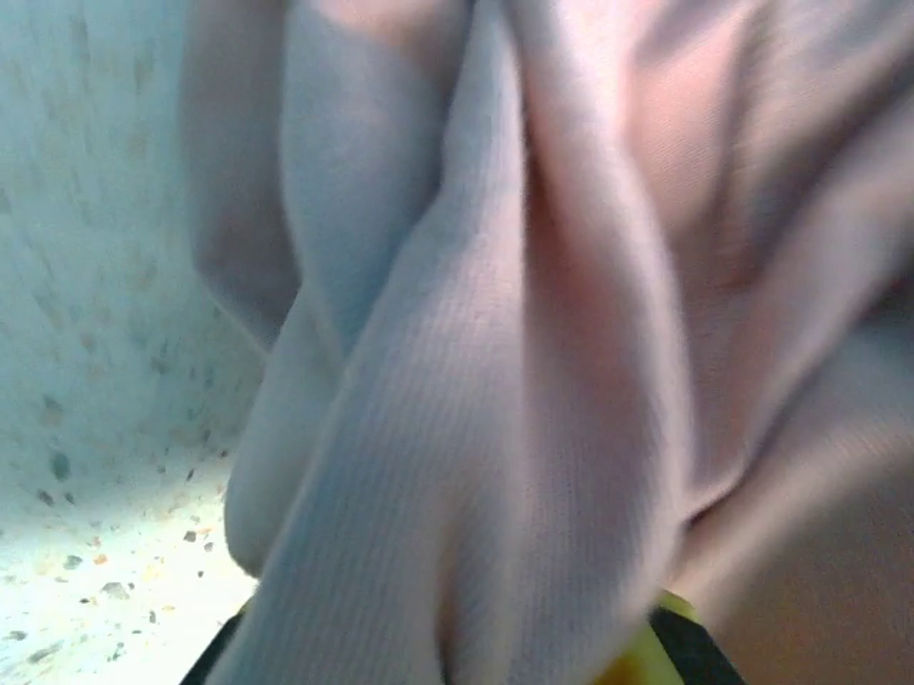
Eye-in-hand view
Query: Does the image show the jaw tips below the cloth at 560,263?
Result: Yes.
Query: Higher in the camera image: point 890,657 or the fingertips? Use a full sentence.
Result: In the camera image, the fingertips appear higher than point 890,657.
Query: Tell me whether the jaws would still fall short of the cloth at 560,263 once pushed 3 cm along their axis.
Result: no
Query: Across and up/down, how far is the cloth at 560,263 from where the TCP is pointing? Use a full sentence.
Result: Relative to where the gripper currently aims, the cloth at 560,263 lies 1.5 cm right and 4.3 cm up.
